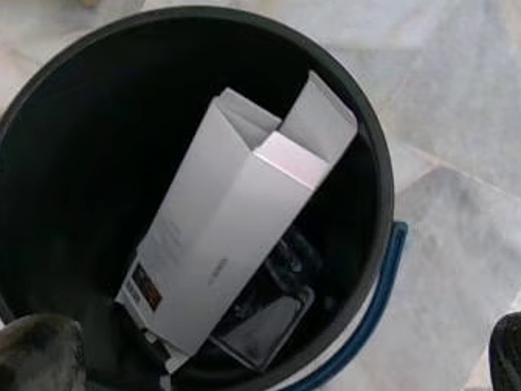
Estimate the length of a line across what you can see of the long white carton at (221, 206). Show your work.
Real span ≈ 10.3 cm
Edges: (177, 174), (273, 245)
Span in the image = sqrt((273 - 177)^2 + (245 - 174)^2) = 119 px
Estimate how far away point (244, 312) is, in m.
0.679
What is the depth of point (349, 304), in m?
0.418
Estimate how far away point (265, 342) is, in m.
0.673
